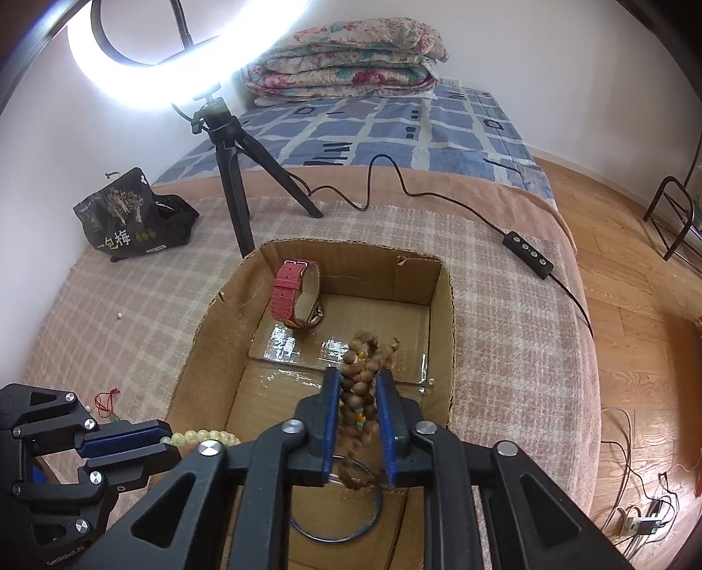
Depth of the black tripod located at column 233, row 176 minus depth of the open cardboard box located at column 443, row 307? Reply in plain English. That's about 3.2cm.
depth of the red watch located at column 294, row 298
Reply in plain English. Estimated at 19.5cm.
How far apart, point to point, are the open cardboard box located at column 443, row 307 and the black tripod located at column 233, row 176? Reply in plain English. approx 22.1cm
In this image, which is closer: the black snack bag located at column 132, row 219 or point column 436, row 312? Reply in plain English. I'd say point column 436, row 312.
